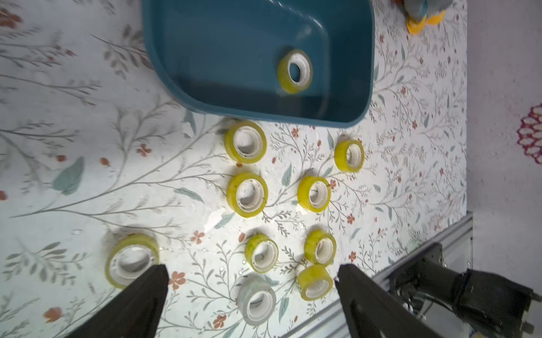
- How far must the arm move sideways so the gripper is aligned with the roll at column 134, row 255? A rough figure will do. Answer in a sentence.
- Laterally, the roll at column 134, row 255 lies away from the gripper tips by 12 centimeters left.
- What is the depth gap between the gripper fingertips and the roll at column 134, row 255, along the approach direction only? A rough figure will do. Answer in a sentence.
- In the pointing direction, the distance still to close between the jaws and the roll at column 134, row 255 is 7 centimeters.
